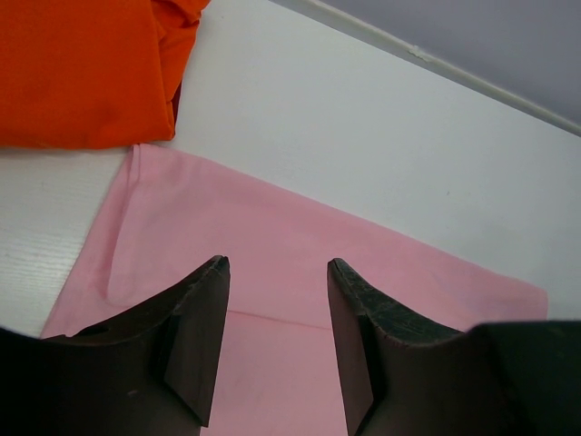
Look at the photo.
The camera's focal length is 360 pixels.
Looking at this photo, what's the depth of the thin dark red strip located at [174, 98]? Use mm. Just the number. 354
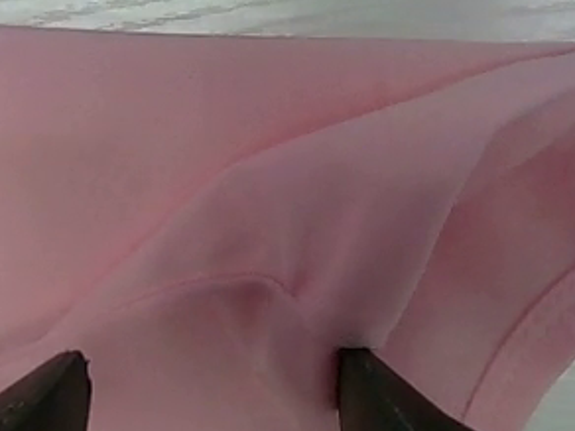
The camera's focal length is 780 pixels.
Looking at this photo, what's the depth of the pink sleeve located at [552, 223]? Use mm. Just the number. 159
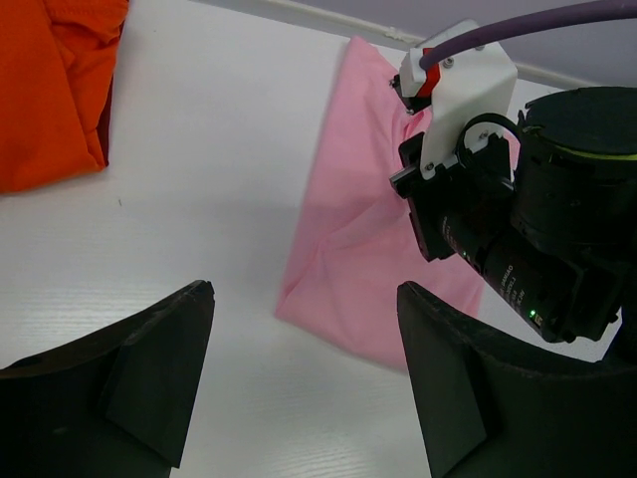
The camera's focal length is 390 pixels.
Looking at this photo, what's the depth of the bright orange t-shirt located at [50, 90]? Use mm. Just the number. 311
